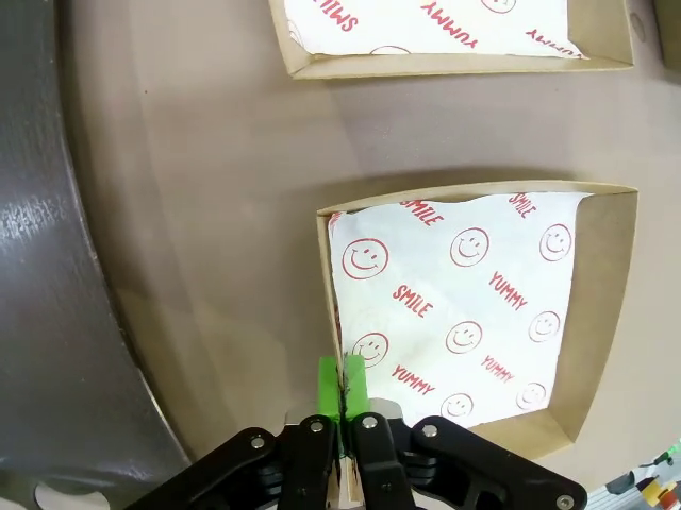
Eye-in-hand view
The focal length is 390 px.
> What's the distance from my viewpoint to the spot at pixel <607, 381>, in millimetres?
Around 194 mm
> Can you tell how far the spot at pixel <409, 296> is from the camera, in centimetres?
Around 15.1 cm
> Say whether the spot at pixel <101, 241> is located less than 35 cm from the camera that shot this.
Yes
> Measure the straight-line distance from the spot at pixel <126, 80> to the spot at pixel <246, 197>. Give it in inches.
Around 2.7 in
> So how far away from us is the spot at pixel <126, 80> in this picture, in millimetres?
Around 123 mm
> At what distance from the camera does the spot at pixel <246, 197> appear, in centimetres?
Around 14.3 cm
